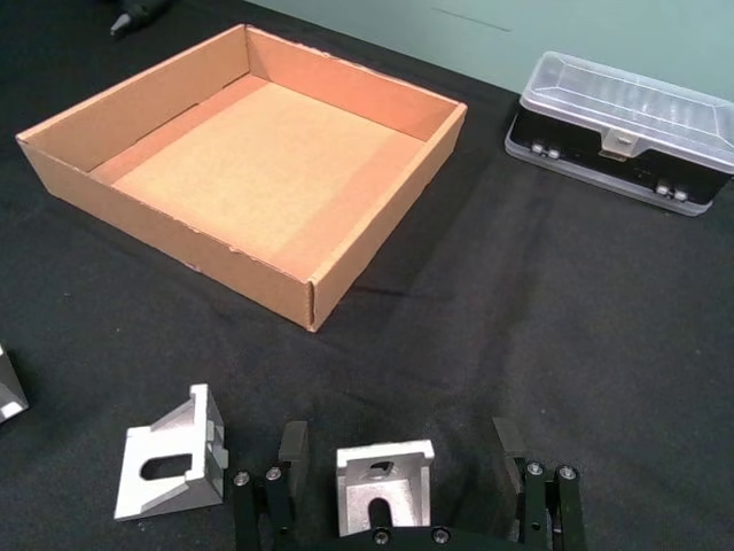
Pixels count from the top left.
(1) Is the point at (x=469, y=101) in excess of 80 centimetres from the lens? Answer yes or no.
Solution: no
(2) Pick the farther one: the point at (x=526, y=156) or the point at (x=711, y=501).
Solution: Of the point at (x=526, y=156) and the point at (x=711, y=501), the more distant from the viewpoint is the point at (x=526, y=156).
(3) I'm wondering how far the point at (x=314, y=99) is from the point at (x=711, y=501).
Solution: The segment joining the point at (x=711, y=501) and the point at (x=314, y=99) has a length of 36.6 centimetres.
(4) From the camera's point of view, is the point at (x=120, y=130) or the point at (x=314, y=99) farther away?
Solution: Measured from the camera, the farther of the point at (x=314, y=99) and the point at (x=120, y=130) is the point at (x=314, y=99).
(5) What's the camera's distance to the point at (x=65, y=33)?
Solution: The point at (x=65, y=33) is at a depth of 41.1 centimetres.
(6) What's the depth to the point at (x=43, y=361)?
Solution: The estimated depth of the point at (x=43, y=361) from the camera is 21.1 centimetres.
